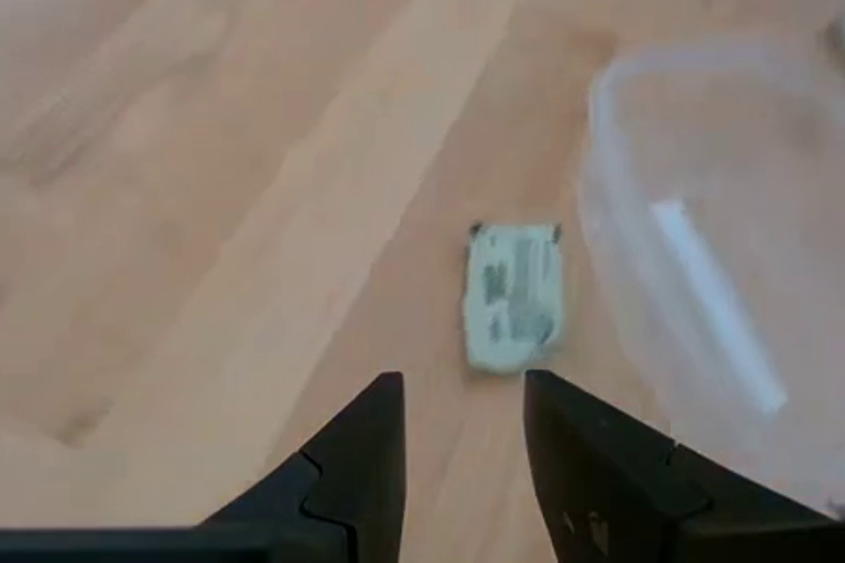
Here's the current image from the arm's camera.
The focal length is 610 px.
To line the packet at (513, 297) up vertically with the white strip in the picture, must the packet at (513, 297) slide to the right?
A) yes
B) no
A)
Tap the white strip on its right side, camera view. Does the white strip end up farther or closer, relative to the packet at (513, 297)?
A) farther
B) closer
B)
To tow the bin at (776, 318) toward the nearer side edge of the picture, do you pull it right?
A) no
B) yes
B)
